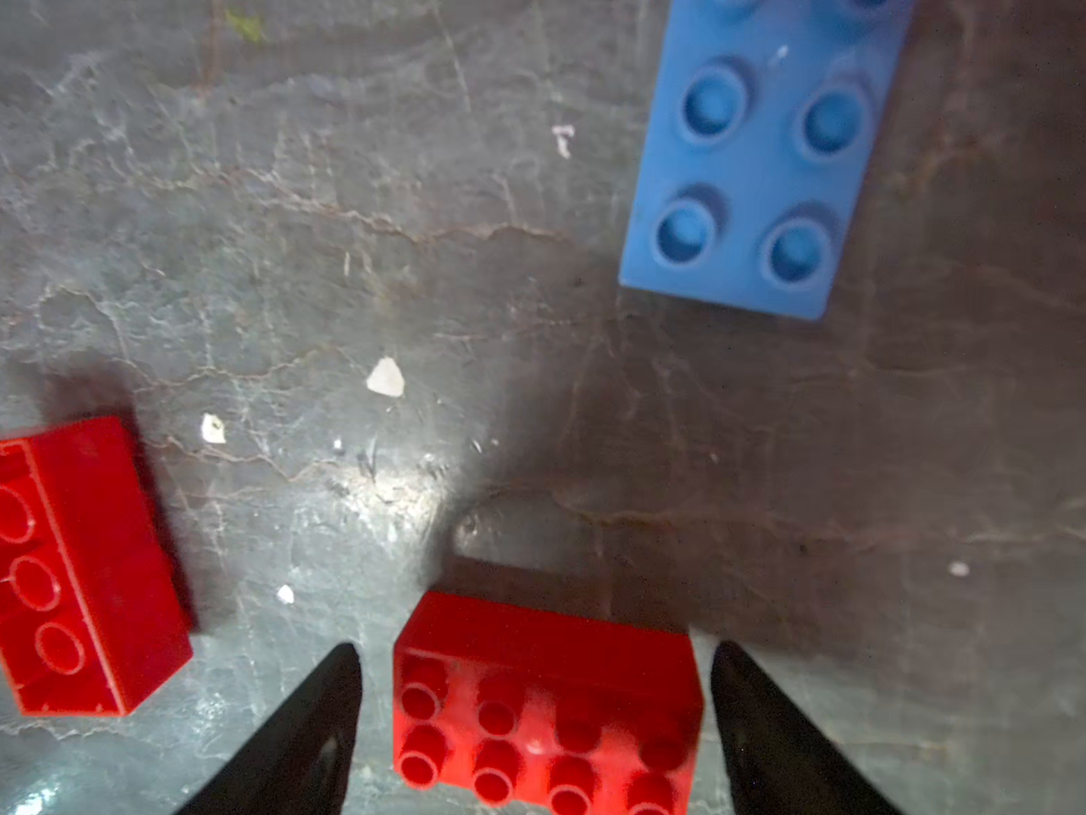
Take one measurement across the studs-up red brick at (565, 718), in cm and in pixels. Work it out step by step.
Actual size ≈ 6.1 cm
Opposite edges: (394, 689), (698, 741)
Size in pixels = √((698 - 394)² + (741 - 689)²) = 308 px
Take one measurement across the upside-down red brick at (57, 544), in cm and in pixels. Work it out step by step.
Actual size ≈ 6.4 cm
Opposite edges: (23, 436), (113, 716)
Size in pixels = √((113 - 23)² + (716 - 436)²) = 294 px
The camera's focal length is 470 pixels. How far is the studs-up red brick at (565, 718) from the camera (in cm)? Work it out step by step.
Depth = focal length · actual size / size in pixels = 470 · 6.1 / 308 = 9.3 cm
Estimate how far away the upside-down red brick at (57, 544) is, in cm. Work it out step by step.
Depth = focal length · actual size / size in pixels = 470 · 6.4 / 294 = 10.2 cm
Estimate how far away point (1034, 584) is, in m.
0.093
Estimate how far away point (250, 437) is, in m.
0.114
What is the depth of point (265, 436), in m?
0.113
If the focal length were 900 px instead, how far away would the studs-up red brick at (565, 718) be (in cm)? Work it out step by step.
Depth = focal length · actual size / size in pixels = 900 · 6.1 / 308 = 17.8 cm
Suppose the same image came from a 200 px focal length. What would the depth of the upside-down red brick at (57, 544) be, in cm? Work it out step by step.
Depth = focal length · actual size / size in pixels = 200 · 6.4 / 294 = 4.4 cm
